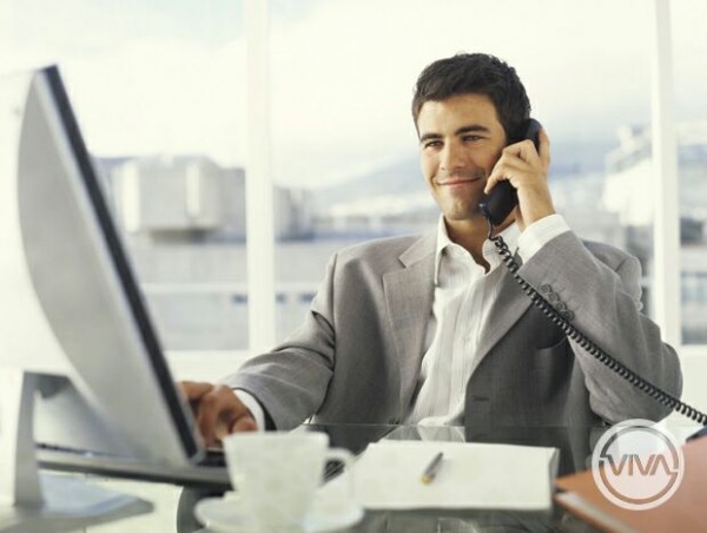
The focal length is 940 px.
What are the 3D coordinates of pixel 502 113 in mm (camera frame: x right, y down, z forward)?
(290, -297, 1835)

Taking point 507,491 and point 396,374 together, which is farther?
point 396,374

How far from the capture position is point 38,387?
3.19 ft

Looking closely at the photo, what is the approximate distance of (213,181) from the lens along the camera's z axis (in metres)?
4.84

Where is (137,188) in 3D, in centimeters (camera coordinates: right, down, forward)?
(-119, -43, 518)

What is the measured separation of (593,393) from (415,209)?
11.6 ft

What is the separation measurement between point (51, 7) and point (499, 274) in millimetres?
3084

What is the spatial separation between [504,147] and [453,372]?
0.44m

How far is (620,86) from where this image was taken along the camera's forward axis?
4.25 metres

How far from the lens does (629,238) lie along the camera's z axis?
4641 mm

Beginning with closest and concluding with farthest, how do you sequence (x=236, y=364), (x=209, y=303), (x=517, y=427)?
(x=517, y=427) → (x=236, y=364) → (x=209, y=303)

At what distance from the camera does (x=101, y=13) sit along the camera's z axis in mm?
4203

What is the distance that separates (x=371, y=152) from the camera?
4.66 m

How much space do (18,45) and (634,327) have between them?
3.29m

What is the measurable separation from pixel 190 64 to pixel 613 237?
2.26 m

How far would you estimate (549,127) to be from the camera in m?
4.29

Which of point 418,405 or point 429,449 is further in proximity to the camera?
point 418,405

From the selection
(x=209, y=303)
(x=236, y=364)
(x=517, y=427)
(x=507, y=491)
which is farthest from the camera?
(x=209, y=303)

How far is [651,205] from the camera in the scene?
4.00m

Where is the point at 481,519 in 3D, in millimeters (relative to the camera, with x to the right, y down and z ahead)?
(132, 262, 978)

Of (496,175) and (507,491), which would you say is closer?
(507,491)

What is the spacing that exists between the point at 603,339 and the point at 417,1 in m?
2.91

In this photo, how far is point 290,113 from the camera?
4301mm
